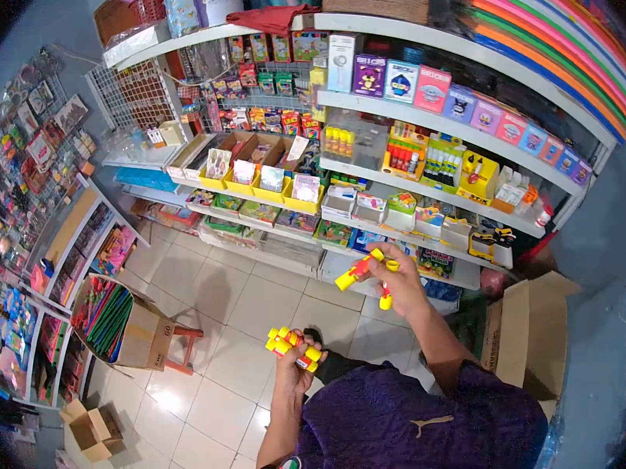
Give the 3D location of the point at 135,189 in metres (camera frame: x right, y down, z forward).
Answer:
(-1.536, -0.400, 1.651)

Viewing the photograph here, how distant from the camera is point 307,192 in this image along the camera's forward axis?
40.46 inches

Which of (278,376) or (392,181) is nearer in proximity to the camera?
(278,376)

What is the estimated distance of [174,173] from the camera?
1166mm

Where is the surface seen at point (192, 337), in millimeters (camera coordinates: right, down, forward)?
(-775, 656, 1310)

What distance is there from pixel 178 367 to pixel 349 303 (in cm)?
122.2

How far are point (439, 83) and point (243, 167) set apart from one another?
2.996ft

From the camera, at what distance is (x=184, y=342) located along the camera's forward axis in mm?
1373

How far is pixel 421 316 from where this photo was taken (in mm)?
356

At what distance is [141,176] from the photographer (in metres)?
1.375

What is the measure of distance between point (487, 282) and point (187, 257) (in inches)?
79.45

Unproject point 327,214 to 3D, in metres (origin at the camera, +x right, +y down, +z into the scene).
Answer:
(0.065, -0.090, 1.074)

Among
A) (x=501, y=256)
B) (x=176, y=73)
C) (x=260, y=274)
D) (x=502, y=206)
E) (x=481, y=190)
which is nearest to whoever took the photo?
(x=502, y=206)

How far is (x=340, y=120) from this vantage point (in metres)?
0.843

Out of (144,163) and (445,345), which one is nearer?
(445,345)

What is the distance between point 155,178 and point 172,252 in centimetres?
69.2

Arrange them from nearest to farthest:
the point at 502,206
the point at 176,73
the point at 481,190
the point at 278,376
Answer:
1. the point at 278,376
2. the point at 502,206
3. the point at 481,190
4. the point at 176,73

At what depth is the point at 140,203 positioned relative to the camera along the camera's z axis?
177.4 cm

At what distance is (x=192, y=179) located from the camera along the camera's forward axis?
3.751ft

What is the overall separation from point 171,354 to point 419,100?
1816mm

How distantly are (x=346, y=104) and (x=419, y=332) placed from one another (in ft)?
1.858

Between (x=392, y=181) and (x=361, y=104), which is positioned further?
(x=392, y=181)

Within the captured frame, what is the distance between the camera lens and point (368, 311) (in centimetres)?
151.5
